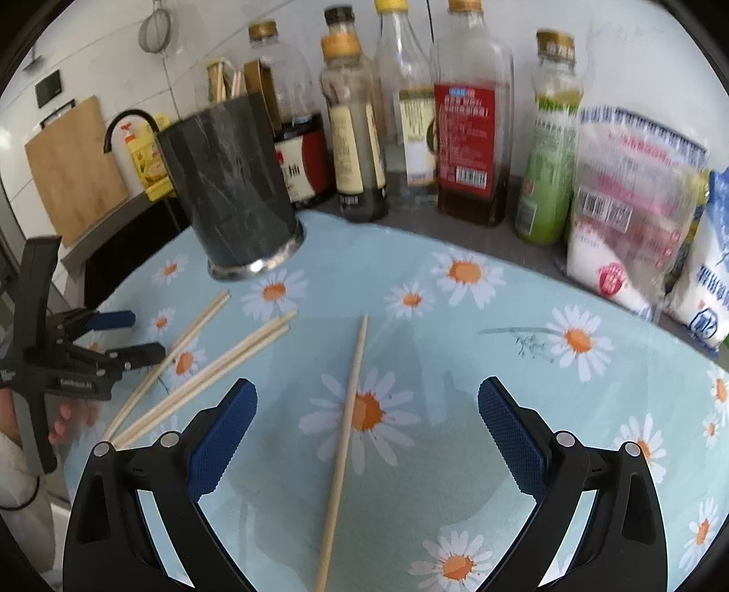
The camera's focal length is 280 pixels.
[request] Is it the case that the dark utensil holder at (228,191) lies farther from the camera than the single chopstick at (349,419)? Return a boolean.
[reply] True
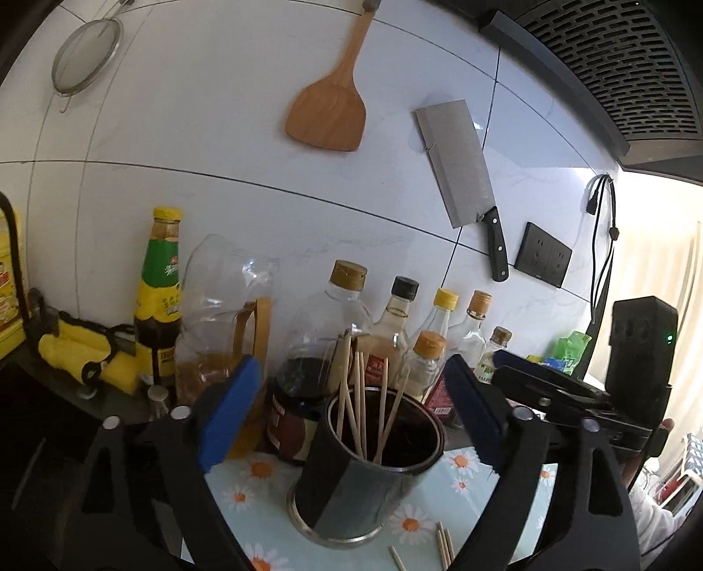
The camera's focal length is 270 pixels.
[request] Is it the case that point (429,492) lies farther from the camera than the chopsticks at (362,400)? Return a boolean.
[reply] True
